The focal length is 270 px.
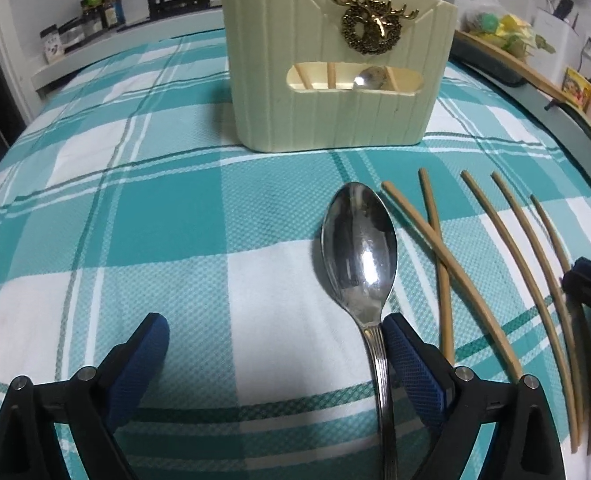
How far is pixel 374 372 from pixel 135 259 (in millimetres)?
130

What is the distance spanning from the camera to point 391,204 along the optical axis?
0.519 feet

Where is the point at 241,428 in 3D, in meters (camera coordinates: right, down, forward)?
(-0.019, 0.073, 0.086)

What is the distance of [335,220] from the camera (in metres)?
0.128

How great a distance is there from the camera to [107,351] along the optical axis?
3.83 inches

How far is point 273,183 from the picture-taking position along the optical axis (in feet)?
0.537

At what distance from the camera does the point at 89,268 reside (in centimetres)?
12.2

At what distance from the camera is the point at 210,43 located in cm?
39.0

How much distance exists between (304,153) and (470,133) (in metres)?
0.192

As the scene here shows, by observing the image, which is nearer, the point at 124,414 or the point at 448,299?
the point at 124,414

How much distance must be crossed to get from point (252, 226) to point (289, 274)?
0.035 metres

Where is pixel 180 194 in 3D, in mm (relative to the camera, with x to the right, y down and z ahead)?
(-71, -29, 157)

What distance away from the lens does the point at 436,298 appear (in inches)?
4.85

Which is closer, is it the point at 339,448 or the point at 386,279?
the point at 339,448

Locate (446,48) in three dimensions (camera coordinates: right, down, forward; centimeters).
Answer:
(10.6, -12.9, 13.0)

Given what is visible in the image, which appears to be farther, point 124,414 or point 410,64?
point 410,64

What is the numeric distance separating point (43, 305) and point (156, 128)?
6.84 inches

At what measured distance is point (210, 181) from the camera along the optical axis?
0.164 metres

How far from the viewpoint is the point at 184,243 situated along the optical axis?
136 mm

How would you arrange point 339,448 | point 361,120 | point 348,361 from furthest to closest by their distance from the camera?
point 361,120 → point 348,361 → point 339,448

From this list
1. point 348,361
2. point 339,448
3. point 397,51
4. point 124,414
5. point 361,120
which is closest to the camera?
point 124,414

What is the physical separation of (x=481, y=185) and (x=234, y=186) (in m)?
0.188

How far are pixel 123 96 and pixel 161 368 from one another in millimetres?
333
